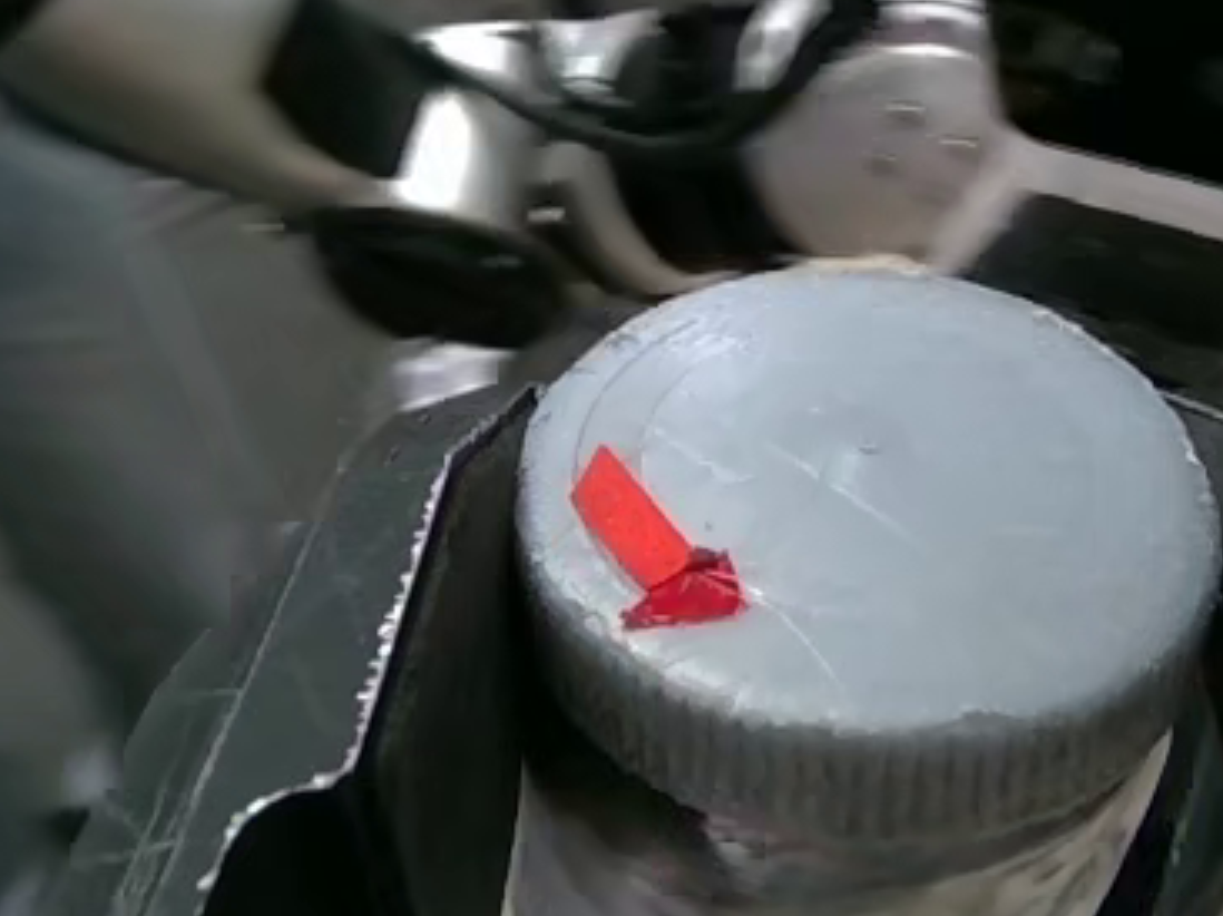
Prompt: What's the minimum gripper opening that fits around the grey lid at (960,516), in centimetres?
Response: Looks like 4.2 centimetres.

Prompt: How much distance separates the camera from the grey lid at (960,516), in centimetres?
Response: Roughly 8.3 centimetres.

